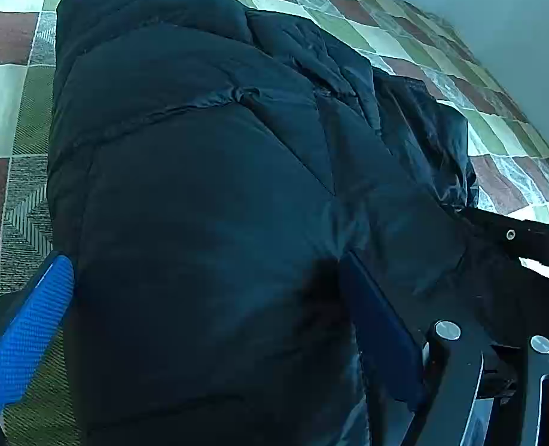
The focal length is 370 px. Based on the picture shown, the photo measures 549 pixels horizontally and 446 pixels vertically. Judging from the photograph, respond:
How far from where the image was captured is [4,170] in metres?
0.196

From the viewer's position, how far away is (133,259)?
107 millimetres

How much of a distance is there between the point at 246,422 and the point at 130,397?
0.107ft

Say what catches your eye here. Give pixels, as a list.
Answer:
- black puffer jacket [206,130]

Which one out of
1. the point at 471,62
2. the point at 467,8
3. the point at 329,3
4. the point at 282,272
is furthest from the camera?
the point at 467,8

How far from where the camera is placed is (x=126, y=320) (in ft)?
0.325

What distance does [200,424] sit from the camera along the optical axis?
0.088 m

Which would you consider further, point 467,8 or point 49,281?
point 467,8

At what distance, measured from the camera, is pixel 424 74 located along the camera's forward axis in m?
0.577

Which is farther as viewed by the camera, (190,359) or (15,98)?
(15,98)

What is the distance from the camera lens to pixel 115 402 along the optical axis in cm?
9.1

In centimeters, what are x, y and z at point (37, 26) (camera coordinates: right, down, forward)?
(-23.7, -19.5, 27.8)

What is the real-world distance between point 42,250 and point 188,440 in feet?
0.506

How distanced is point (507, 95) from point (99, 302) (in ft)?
3.409

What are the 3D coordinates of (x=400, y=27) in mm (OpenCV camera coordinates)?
(295, -406, 692)

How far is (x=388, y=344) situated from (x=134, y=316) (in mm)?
69

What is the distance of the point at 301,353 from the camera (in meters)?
0.107

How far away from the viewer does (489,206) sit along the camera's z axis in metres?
0.408
